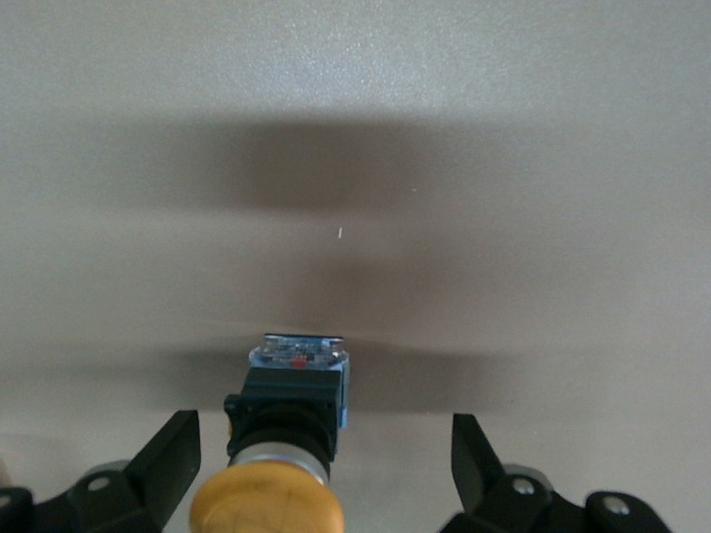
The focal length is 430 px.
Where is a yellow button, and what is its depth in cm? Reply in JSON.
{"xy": [268, 512], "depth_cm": 9.6}
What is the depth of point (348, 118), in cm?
14.6
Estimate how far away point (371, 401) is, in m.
0.181
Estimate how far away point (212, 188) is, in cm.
15.2
